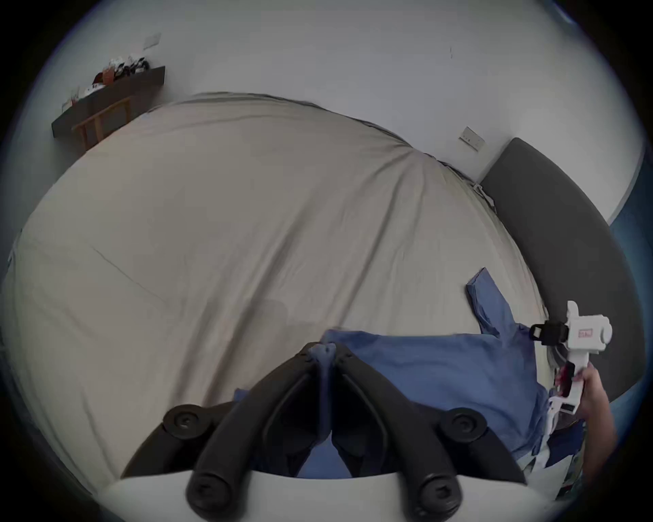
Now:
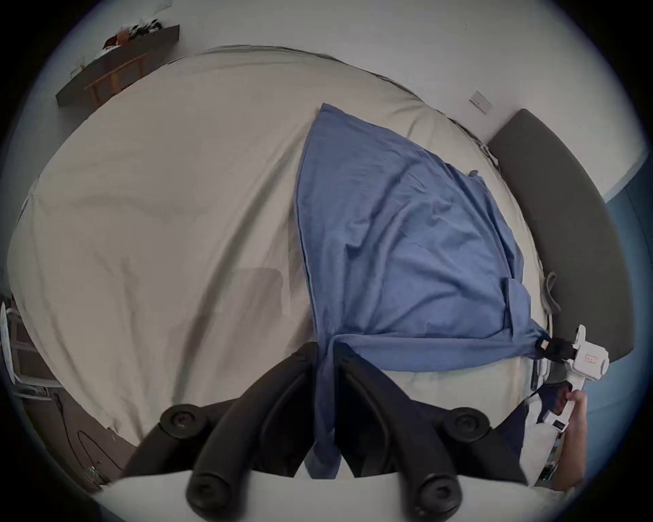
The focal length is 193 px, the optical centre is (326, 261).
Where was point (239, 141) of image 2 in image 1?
[170, 262]
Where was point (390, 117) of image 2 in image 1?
[370, 181]
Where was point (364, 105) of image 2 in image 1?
[338, 170]
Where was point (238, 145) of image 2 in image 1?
[168, 269]
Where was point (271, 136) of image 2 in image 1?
[205, 251]
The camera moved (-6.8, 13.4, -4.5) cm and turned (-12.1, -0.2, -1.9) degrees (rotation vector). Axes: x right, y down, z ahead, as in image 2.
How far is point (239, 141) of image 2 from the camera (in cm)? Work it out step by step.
Match in image 1: (170, 262)
Lens distortion: too large to triangulate
Depth by eye ≈ 23.5 cm
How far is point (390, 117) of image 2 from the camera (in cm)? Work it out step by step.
Match in image 1: (370, 181)
Lens distortion: too large to triangulate
Depth by eye ≈ 43.6 cm
